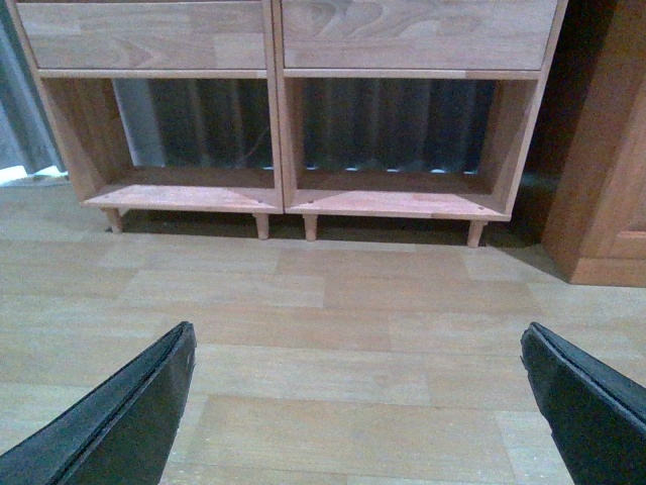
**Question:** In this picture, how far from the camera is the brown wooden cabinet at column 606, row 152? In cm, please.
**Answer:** 84.0 centimetres

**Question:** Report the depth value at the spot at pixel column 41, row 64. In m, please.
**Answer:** 0.942 metres

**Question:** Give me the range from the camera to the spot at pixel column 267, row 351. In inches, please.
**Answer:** 32.2 inches

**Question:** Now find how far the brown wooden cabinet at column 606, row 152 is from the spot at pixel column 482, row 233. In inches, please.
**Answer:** 16.0 inches

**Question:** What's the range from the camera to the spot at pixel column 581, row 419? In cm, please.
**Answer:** 8.1 centimetres

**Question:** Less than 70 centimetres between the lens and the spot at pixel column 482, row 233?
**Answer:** No

